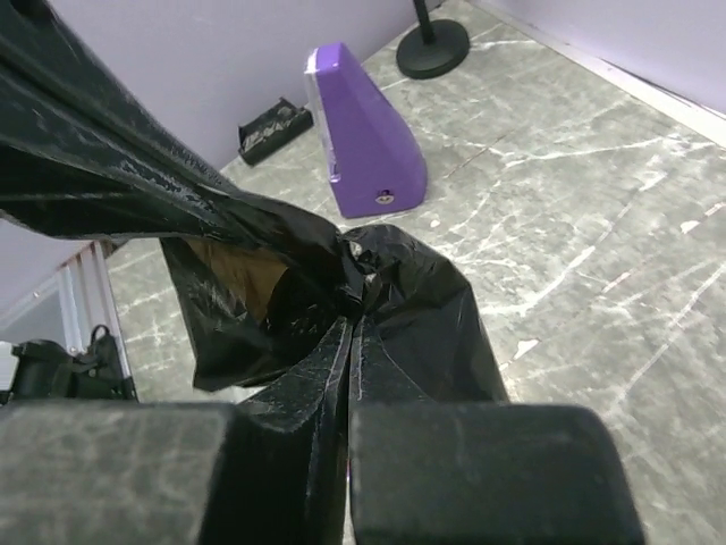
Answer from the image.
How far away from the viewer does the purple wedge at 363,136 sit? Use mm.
approximately 460 millimeters
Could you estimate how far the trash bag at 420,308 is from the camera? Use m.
approximately 0.164 meters
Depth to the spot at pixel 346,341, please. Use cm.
approximately 11.7 centimeters
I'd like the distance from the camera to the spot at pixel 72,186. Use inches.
approximately 5.1 inches
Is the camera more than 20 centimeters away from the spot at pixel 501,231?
yes
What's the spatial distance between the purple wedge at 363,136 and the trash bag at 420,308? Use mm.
approximately 333 millimeters
